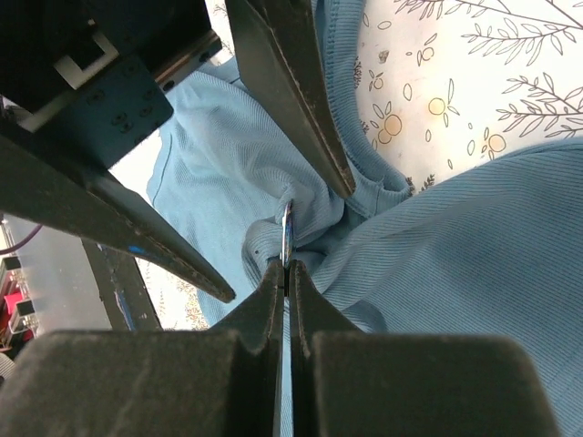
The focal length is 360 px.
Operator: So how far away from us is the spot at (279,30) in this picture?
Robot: about 10.6 cm
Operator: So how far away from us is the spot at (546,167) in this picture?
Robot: about 14.7 cm
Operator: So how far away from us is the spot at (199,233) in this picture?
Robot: about 31.6 cm
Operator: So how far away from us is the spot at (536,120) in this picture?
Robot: about 15.2 cm
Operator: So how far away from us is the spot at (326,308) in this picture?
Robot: about 9.3 cm
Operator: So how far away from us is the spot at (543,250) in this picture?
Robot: about 15.6 cm
